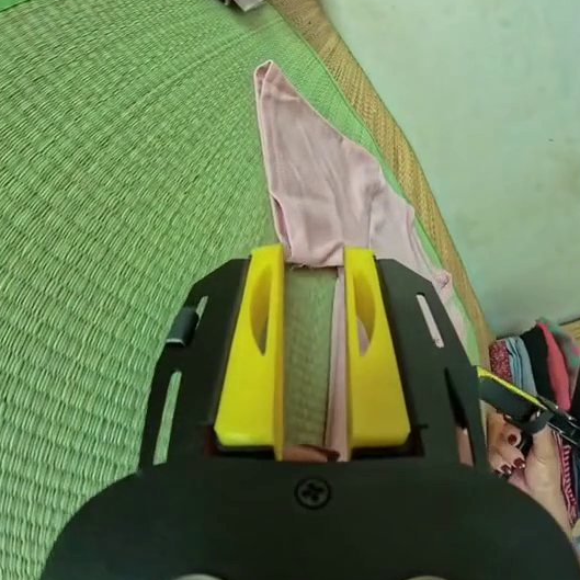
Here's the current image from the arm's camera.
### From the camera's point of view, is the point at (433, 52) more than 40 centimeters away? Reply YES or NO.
YES

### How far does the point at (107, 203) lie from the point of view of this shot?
About 18.0 centimeters from the camera.

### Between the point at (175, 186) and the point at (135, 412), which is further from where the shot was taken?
I'd go with the point at (175, 186).

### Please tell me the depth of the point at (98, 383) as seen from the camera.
16.0 centimeters.

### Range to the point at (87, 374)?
That's 15.6 centimeters.

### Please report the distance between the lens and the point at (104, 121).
Maybe 18.0 centimeters.

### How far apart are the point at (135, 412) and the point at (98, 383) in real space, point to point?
3.0 centimeters

